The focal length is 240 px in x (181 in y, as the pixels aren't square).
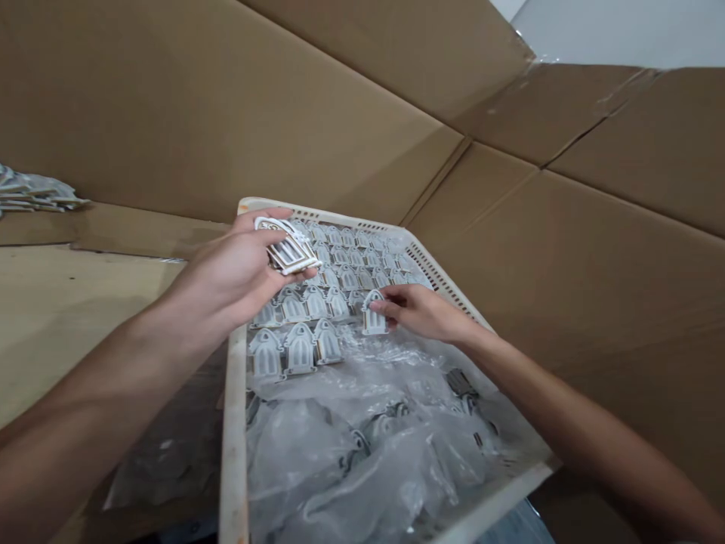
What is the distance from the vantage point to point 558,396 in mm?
227

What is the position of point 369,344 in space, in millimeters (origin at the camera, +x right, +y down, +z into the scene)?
(11, 141, 349)

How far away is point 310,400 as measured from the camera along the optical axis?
0.804 feet

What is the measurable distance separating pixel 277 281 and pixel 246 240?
0.223 ft

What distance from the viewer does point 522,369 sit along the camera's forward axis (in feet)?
0.77

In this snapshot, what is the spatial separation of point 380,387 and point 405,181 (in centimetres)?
61.0

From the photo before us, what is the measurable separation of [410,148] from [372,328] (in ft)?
1.80

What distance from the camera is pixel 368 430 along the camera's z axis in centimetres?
25.7

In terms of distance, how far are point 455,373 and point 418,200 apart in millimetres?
553

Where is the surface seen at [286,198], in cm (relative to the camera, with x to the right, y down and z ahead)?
(-18.6, -24.1, 59.0)

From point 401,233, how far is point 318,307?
38.6cm

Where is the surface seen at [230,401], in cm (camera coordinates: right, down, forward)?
(-10.8, 14.1, 19.4)

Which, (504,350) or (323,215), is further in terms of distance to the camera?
(323,215)

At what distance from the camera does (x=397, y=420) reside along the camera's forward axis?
276 mm

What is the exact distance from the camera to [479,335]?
23.8 centimetres

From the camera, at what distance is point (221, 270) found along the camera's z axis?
14.5 cm

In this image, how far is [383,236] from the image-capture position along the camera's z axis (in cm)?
62.4

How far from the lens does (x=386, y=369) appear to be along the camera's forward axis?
32.1 cm

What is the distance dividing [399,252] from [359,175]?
10.66 inches
